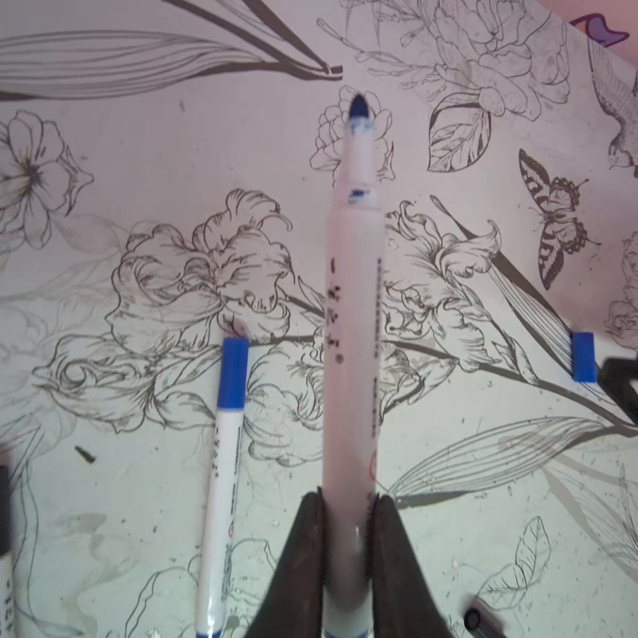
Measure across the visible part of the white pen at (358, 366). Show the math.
Actual span ≈ 1.2 cm
Edge pixels: (324, 365), (379, 367)
Span in pixels = sqrt((379 - 324)^2 + (367 - 365)^2) = 55 px
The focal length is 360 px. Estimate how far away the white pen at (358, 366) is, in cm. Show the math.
Depth = focal length * actual span / span in pixels = 360 * 1.2 / 55 = 7.9 cm
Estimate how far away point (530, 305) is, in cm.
25.8
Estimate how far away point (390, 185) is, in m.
0.231
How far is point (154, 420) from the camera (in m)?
0.182
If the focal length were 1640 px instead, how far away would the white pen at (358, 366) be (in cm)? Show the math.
Depth = focal length * actual span / span in pixels = 1640 * 1.2 / 55 = 35.8 cm
